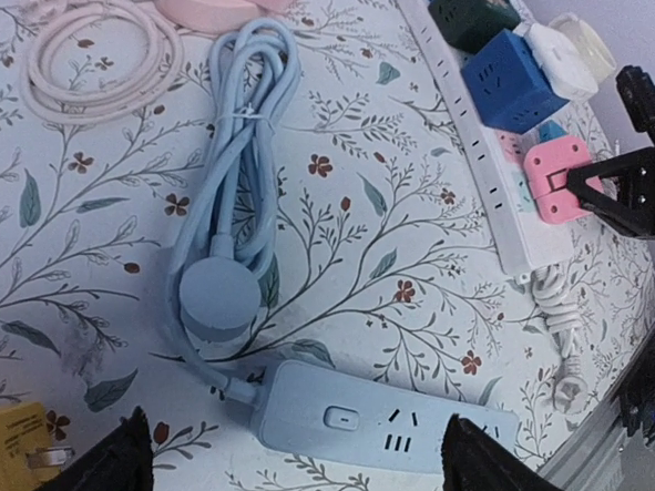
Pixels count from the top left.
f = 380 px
For the white power strip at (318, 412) and the pink adapter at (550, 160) to be equally far from the camera by moving only the white power strip, should the white power strip go toward the camera or away from the camera?
Options: toward the camera | away from the camera
-> away from the camera
On the horizontal interval spanning the centers of the white power strip and the blue cube at (508, 85), which end, right or left, is the blue cube at (508, 85) at?
Options: right | left
-> right
To push the pink adapter away from the gripper, which side of it should your hand go on, right or left, as seen from the camera?
Options: left | right
-> left
If a visual-servo error is the blue cube at (508, 85)'s pixel position minus the white power strip's, does the x part of that error point right or left?
Options: left | right
-> right
Which half of the picture (left or right) would you mask so that the pink adapter disappears?
Options: left | right
-> right
If the gripper traveled in a straight line from the camera to each object, which trip would be shorter, the pink adapter or the white power strip?
Options: the pink adapter | the white power strip
-> the white power strip
